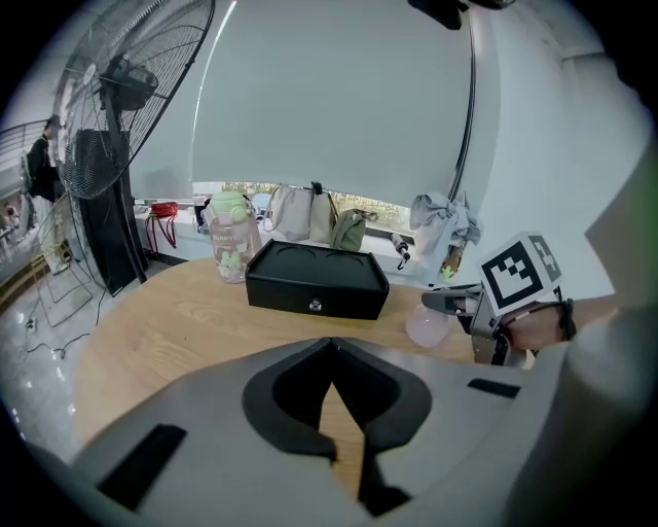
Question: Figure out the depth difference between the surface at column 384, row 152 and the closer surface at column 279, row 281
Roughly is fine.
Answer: 488 mm

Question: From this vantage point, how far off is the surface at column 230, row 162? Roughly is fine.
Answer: 743 mm

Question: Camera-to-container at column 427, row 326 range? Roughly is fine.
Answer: 224 mm

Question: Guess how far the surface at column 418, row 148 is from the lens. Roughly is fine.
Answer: 697 mm

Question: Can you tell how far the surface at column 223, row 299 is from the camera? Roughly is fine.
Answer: 261 mm

